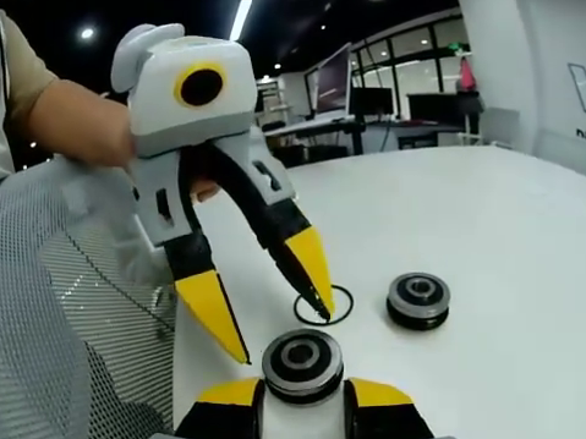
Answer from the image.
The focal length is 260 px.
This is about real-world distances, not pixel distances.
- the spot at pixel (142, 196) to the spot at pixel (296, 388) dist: 5.0 inches
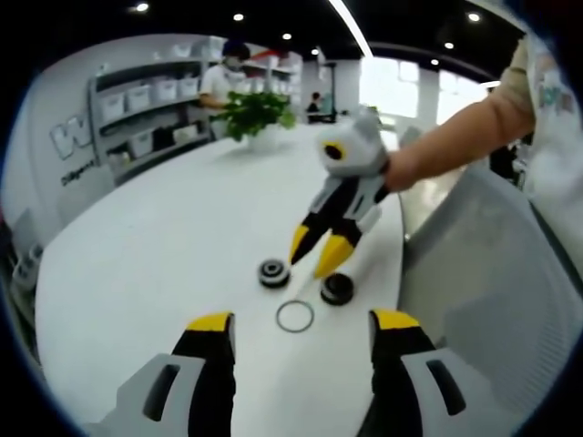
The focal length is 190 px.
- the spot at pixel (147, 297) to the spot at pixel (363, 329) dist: 12.2 inches
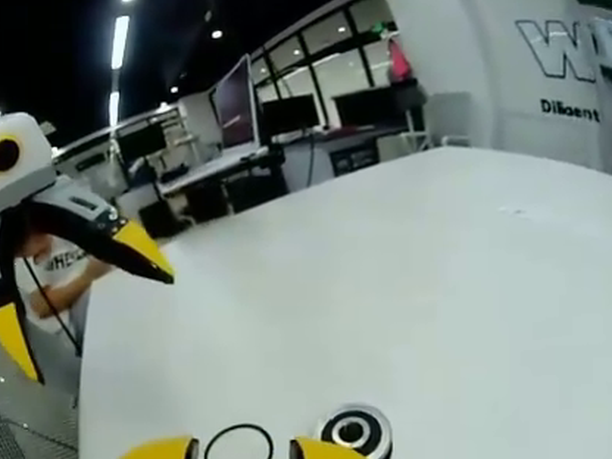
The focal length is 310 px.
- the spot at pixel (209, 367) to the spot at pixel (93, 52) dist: 137.5 inches
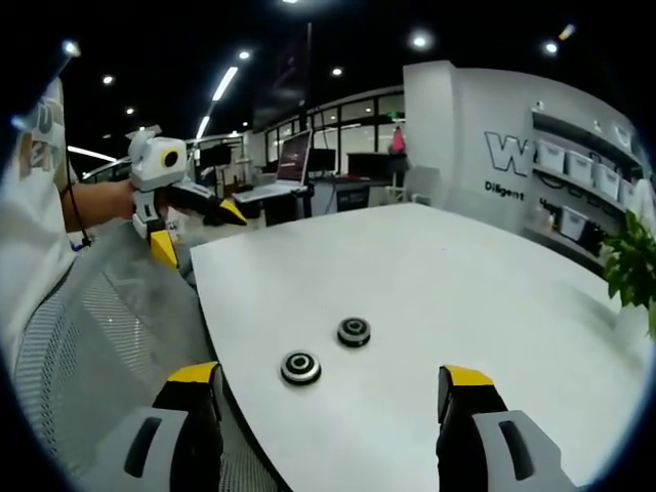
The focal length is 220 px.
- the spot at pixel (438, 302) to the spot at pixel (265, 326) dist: 11.0 inches
